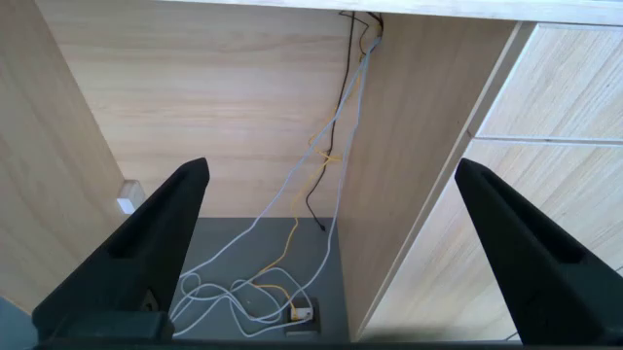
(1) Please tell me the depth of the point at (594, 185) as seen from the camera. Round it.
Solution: 40 centimetres
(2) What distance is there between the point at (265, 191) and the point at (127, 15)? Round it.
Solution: 59 centimetres
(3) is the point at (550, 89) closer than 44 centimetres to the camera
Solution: yes
